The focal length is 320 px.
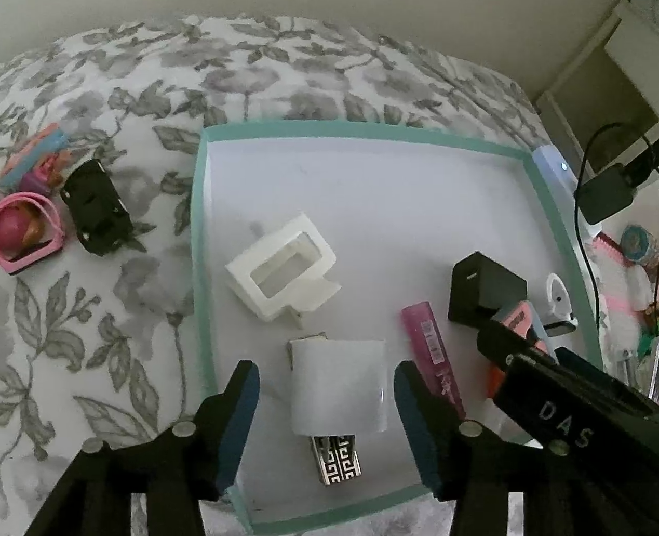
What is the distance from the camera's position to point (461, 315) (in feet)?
0.629

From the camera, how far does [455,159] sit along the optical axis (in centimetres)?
25.7

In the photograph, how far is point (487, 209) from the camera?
25.1 centimetres

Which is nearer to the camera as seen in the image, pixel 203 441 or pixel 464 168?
pixel 203 441

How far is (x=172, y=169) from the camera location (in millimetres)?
200

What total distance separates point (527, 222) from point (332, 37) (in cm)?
29.7

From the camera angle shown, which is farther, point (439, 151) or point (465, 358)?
point (439, 151)

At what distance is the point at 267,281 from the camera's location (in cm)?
16.1

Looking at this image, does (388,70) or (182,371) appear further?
(388,70)

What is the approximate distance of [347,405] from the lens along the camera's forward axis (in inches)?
5.01

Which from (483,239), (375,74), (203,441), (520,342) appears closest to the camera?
(203,441)

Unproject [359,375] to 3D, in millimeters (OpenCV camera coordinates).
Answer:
(13, 46, 133)

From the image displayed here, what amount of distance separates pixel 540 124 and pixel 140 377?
549mm

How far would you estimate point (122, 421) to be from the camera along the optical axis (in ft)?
0.453

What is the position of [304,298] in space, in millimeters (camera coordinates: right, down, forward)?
(-13, 15, 162)

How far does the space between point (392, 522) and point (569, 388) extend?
5.63 inches

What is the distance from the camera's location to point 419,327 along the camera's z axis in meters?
0.186

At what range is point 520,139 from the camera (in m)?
0.320

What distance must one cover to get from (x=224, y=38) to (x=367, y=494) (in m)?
0.426

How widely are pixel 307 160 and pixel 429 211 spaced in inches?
3.86

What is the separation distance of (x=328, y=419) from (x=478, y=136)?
310mm

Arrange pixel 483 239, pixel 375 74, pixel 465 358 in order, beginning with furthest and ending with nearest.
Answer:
pixel 375 74 → pixel 483 239 → pixel 465 358

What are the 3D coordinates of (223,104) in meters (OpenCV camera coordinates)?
(-0.086, -0.135, 0.227)
